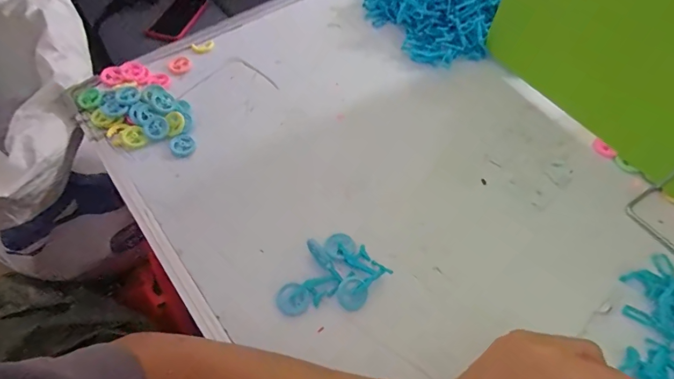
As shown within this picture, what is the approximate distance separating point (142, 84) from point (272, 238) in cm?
28.3

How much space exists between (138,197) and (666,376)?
50.9 cm

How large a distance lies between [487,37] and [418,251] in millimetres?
324

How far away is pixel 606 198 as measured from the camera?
45.9 centimetres

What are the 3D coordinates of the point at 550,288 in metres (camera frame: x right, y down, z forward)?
(0.201, 0.095, 0.400)

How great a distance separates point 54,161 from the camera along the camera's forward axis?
448mm

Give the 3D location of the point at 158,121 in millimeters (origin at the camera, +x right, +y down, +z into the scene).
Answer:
(-211, -81, 471)

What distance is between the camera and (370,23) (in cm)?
61.6

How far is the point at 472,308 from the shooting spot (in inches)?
14.85

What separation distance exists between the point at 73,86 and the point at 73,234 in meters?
0.240

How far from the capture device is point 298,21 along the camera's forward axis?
1.942 ft

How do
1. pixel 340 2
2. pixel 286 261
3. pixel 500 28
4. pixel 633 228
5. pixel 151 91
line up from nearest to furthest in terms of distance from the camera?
pixel 286 261
pixel 633 228
pixel 151 91
pixel 500 28
pixel 340 2

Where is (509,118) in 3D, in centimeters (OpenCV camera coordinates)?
(20.6, -8.4, 51.5)

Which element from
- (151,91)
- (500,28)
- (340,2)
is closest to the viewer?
(151,91)

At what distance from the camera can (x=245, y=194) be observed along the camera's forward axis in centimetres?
42.3

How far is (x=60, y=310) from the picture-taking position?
657mm

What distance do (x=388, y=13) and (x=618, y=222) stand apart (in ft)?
1.302

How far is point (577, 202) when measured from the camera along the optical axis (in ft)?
1.491

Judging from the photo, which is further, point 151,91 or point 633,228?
point 151,91

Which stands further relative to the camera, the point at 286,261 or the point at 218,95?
the point at 218,95

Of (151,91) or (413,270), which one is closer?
(413,270)

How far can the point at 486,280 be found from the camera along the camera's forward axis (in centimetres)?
39.9

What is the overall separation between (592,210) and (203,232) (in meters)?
0.406
